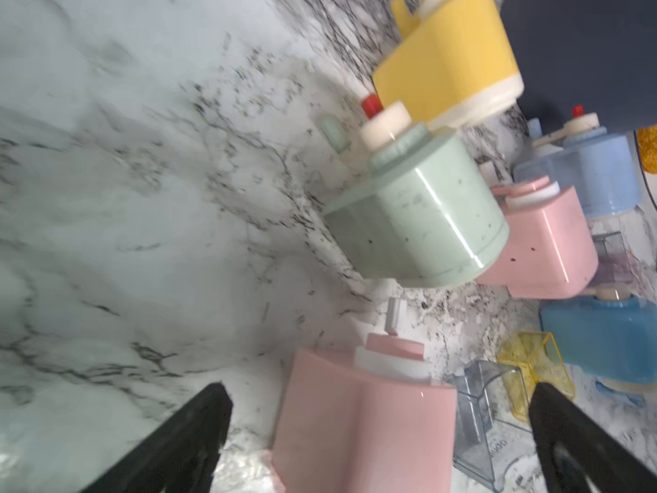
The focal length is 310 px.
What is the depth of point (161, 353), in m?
0.135
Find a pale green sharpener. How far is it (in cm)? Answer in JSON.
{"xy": [417, 225], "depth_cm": 12.6}
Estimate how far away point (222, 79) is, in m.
0.161
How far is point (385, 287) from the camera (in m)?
0.204
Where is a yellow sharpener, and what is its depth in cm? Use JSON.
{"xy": [451, 71], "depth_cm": 17.2}
